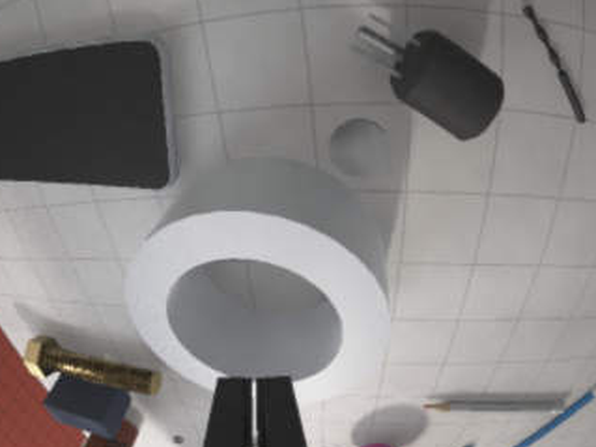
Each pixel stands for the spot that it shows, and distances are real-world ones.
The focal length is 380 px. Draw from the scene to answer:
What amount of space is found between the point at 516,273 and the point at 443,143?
0.278 feet

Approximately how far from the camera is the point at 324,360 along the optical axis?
16.7 centimetres

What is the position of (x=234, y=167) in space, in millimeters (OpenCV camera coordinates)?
(-26, -24, 158)

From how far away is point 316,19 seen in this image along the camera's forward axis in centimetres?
13.2

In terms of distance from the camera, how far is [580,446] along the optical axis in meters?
0.27

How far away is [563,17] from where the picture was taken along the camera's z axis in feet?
0.38

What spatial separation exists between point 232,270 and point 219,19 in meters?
0.12

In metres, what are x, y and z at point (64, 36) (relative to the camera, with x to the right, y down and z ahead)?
(-0.102, -0.089, 0.138)

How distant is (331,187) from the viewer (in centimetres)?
15.6

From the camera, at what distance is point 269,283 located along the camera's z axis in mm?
202

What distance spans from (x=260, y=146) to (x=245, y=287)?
81 millimetres

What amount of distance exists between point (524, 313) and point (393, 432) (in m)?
0.15

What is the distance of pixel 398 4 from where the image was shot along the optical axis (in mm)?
126

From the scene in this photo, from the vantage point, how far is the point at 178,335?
0.541ft
